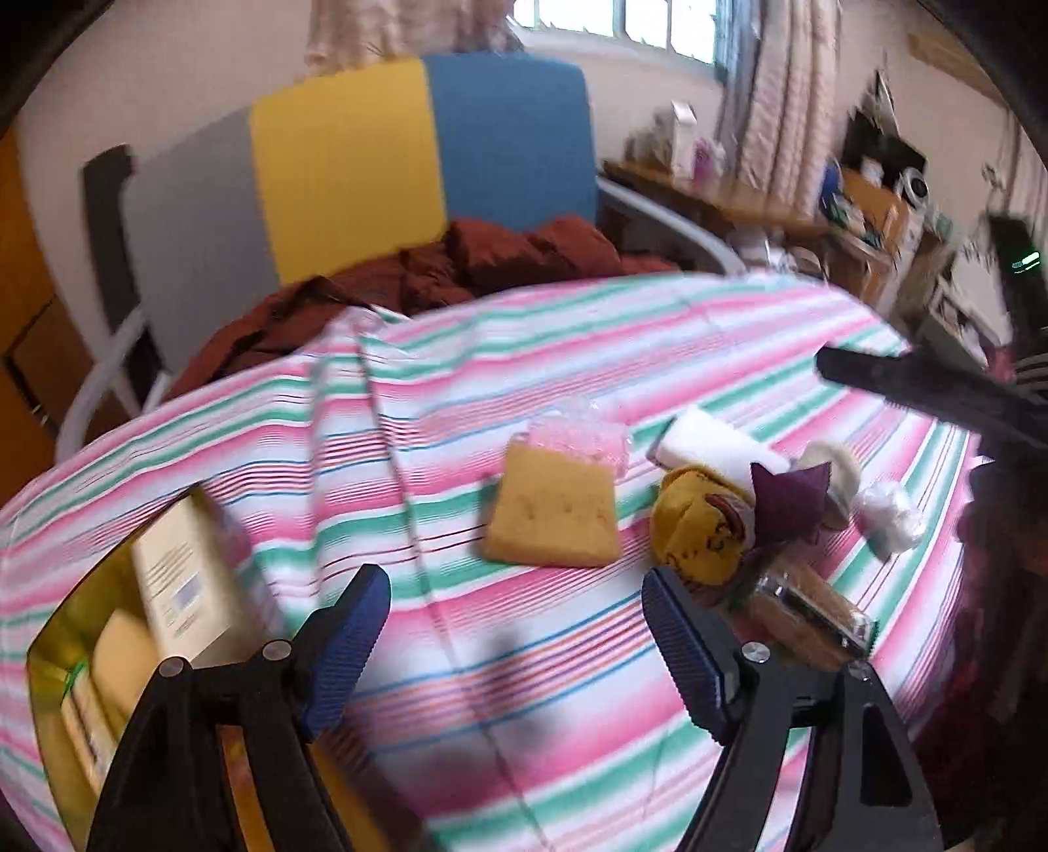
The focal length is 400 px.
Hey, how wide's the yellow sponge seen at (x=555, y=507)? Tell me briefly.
Best guess: 6.5 cm.
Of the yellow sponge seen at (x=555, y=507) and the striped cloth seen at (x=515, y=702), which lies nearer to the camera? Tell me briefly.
It's the striped cloth.
